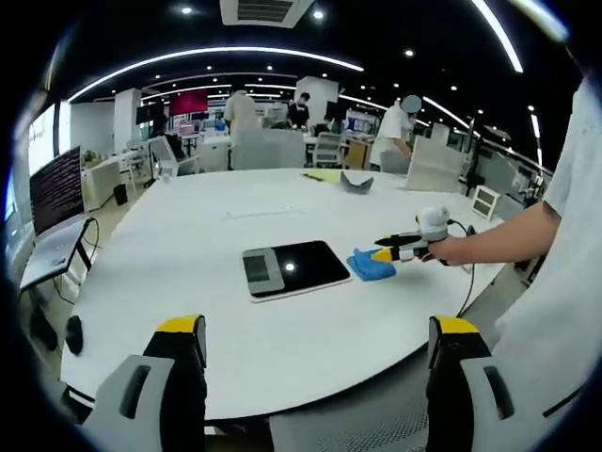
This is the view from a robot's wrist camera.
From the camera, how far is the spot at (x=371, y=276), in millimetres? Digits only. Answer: 452
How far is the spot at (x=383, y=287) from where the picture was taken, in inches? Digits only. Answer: 17.1
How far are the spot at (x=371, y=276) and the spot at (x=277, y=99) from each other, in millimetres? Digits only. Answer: 6926
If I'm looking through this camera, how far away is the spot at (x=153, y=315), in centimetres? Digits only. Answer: 27.3
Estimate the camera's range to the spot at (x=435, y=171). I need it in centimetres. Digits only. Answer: 121.6
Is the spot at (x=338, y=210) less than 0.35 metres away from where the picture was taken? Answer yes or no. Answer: No.
